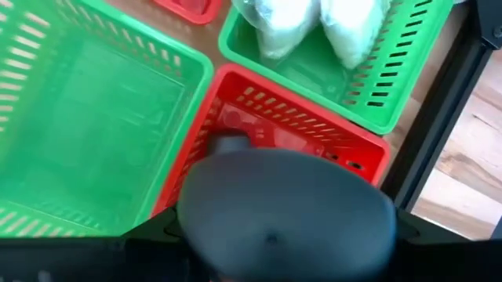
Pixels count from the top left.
Homework: in the wrist camera image, how far above or below the gripper axis is the red basket seen at (248,104)? In centimeters, please. Answer in JSON. Use signs: + is up.

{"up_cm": 1.8}

How far must the end effector travel sideways and vertically to aim directly at the green basket seen at (105,82)? In centimeters, please. Answer in JSON. Use signs: + is right and up.

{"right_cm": -10.8, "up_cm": 3.3}

Does the red basket seen at (248,104) lie on the left-hand or right-hand side of the gripper? Answer in JSON.

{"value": "left"}

Give the along-axis distance from the fingertip plane to the green basket seen at (105,82). In centimeters, please. Answer in JSON.

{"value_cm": 7.7}

How far forward must the end effector still travel before its fingertips come level with the red basket seen at (248,104)? In centimeters, please. Answer in JSON.

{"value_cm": 7.6}

